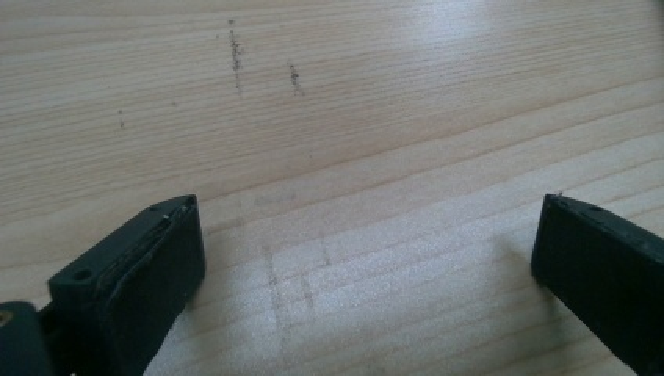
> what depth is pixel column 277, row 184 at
about 10.9 centimetres
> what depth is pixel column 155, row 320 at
about 6.7 centimetres
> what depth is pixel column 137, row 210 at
about 10.6 centimetres
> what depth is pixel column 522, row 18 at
about 14.2 centimetres
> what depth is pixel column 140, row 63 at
about 13.3 centimetres
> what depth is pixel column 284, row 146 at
about 11.5 centimetres
